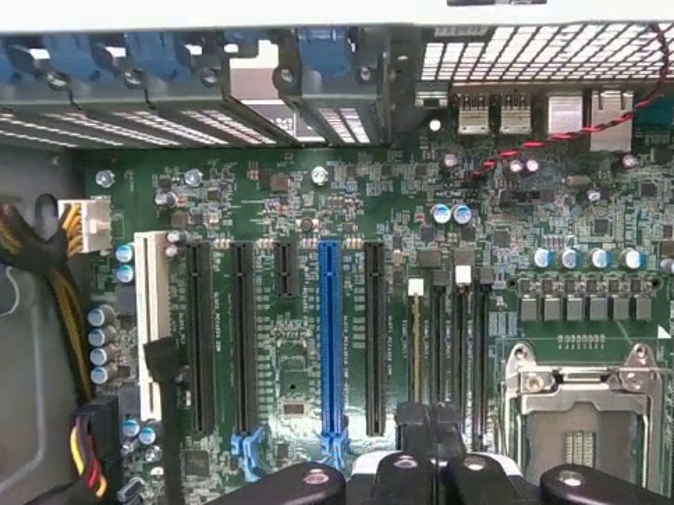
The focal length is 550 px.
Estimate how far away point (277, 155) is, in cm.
25.3
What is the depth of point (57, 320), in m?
0.25
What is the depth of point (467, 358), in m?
0.26
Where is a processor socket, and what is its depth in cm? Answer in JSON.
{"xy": [584, 415], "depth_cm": 25.4}
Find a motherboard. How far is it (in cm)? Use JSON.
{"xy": [333, 285], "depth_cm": 24.6}
